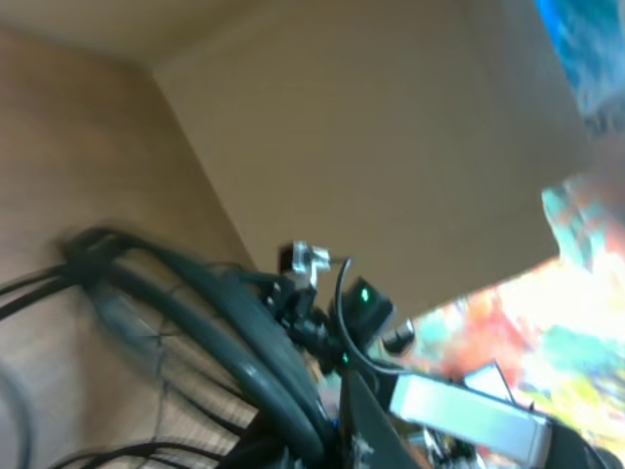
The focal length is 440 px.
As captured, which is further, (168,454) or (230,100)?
(230,100)

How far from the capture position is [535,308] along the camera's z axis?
2.501 metres

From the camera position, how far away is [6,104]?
527mm

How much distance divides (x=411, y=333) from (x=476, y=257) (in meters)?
0.635

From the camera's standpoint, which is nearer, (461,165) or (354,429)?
(354,429)

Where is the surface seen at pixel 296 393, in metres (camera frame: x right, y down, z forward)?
(-0.003, 0.026, 0.072)

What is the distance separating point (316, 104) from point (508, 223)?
19.75 inches

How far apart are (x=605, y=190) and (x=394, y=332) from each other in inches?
65.56

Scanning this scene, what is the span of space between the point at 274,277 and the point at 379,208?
49.0cm

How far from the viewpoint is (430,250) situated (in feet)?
3.261

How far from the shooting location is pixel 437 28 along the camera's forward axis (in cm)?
88.3

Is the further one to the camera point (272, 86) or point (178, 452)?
point (272, 86)

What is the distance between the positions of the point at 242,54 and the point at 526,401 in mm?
2608

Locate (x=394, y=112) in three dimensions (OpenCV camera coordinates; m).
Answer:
(0.177, -0.263, 0.933)

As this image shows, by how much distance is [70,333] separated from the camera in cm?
46.5

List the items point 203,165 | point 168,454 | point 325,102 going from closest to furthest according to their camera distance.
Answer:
point 168,454, point 325,102, point 203,165

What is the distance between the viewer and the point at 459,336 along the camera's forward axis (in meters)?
2.600

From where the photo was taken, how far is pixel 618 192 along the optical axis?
2.343m

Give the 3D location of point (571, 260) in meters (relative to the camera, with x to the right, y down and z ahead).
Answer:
(1.481, 0.145, 2.427)

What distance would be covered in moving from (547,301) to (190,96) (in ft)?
7.649

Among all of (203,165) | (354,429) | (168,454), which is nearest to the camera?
(354,429)

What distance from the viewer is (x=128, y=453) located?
18.15 inches

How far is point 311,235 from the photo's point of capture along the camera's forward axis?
1.019 metres
